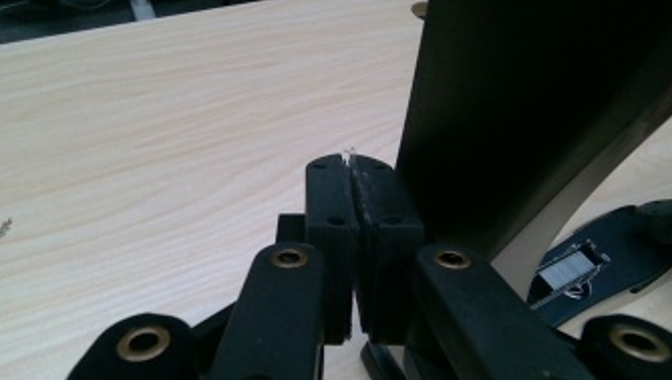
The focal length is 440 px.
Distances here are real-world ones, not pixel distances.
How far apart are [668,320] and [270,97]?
0.32 meters

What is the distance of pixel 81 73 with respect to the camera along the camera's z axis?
1.206 ft

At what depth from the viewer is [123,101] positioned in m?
0.35

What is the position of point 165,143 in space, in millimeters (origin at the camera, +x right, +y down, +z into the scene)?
(-130, -35, 328)

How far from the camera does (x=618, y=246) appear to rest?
0.29m

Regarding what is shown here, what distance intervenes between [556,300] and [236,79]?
0.985ft

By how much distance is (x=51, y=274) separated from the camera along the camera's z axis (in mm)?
250

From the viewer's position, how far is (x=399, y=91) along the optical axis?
40.0 cm

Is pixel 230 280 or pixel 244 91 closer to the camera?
pixel 230 280

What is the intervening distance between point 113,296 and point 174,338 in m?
0.22

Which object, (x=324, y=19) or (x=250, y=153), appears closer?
(x=250, y=153)

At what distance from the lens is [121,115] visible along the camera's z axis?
34.1 cm

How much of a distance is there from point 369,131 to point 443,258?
0.949 feet

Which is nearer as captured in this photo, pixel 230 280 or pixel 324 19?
pixel 230 280

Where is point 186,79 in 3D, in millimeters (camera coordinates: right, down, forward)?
(-132, -97, 378)

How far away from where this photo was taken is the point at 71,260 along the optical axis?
0.26 meters

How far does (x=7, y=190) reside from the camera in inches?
11.19

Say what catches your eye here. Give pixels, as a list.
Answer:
- stapler [536,103]
